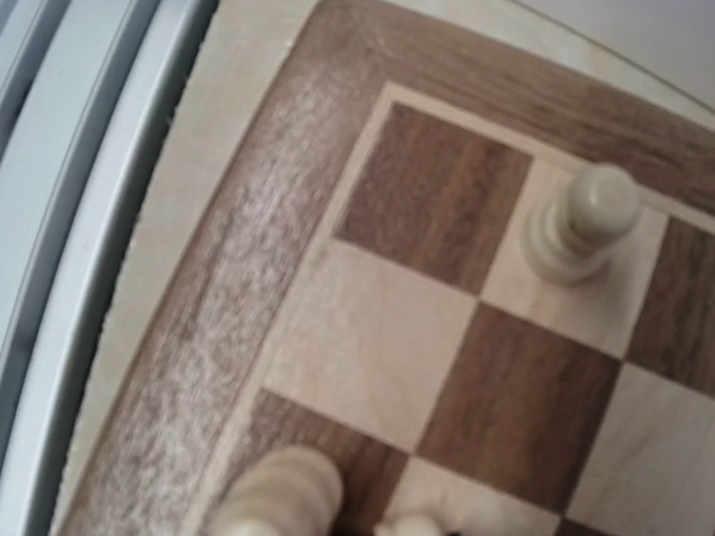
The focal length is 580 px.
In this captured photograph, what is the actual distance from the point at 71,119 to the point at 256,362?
89 millimetres

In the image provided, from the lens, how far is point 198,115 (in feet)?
0.47

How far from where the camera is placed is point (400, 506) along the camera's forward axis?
99 millimetres

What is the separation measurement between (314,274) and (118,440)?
0.05 metres

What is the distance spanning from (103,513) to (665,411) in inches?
4.25

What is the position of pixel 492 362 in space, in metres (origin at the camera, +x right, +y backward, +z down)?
(0.024, -0.103, 0.017)

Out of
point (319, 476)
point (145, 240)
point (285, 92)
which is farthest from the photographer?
point (145, 240)

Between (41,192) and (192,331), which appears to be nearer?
(192,331)

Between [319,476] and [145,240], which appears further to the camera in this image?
[145,240]

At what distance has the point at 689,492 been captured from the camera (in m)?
0.10

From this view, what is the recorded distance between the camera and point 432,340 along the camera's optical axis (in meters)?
0.10

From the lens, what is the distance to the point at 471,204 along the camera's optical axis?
0.358ft

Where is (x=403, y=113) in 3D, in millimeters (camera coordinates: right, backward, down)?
(9, -114, -31)

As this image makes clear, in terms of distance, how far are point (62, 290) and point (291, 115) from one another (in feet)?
0.24

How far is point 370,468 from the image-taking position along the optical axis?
3.96 inches

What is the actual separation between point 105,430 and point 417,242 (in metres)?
0.07

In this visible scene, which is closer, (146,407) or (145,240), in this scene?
(146,407)

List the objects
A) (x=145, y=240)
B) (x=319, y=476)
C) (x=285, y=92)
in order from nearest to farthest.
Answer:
(x=319, y=476) → (x=285, y=92) → (x=145, y=240)

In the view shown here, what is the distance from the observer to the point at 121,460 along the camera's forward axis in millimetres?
103

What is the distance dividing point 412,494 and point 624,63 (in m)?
0.12

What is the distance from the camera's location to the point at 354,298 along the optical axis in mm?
107

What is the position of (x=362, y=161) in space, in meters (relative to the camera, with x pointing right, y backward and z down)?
(0.001, -0.112, -0.021)

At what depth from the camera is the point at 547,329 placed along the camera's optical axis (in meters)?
0.10
